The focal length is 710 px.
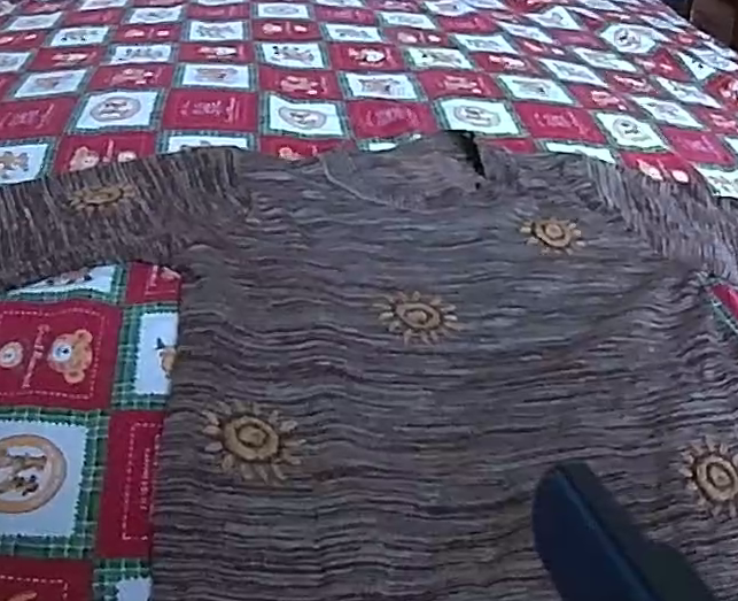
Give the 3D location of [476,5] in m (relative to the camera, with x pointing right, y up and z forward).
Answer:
(0.211, 0.524, 1.184)

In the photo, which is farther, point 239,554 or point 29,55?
point 29,55

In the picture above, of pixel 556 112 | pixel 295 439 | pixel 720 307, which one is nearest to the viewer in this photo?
pixel 295 439

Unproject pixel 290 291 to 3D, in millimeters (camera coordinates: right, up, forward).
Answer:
(-53, 6, 475)

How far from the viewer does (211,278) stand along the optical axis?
0.467 m

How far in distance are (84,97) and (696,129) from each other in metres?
0.752

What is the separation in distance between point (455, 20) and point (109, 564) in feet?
3.286

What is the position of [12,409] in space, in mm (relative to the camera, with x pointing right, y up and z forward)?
(-201, -65, 361)

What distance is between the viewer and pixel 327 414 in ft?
1.288

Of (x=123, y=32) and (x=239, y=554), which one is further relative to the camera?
(x=123, y=32)

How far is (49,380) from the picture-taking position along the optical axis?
38.4cm

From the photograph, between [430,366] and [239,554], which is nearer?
[239,554]

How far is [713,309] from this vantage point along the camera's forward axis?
1.656ft

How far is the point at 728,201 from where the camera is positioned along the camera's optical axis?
2.178 ft

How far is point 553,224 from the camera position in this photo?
0.579 metres

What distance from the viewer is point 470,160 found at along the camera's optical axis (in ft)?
2.158

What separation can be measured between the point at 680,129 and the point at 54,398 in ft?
2.559

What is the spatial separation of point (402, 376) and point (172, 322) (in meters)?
0.152

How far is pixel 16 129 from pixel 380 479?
1.720ft

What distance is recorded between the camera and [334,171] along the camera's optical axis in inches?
24.29

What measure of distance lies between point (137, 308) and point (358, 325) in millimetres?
147

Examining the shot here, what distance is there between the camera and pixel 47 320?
0.422 metres

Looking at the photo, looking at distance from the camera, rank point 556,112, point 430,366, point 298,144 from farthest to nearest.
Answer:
point 556,112, point 298,144, point 430,366
